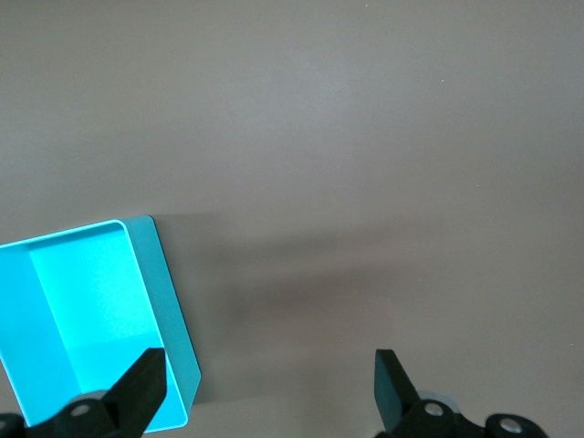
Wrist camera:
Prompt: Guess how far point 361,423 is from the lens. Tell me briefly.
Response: The range from the camera to point 361,423 is 62.4 centimetres.

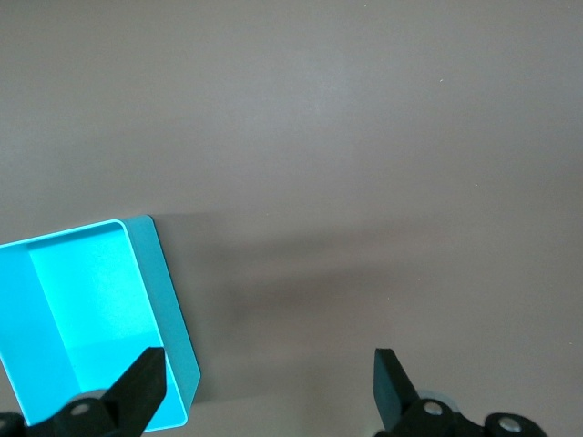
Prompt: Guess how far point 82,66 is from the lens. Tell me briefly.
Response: The range from the camera to point 82,66 is 52.4 centimetres.

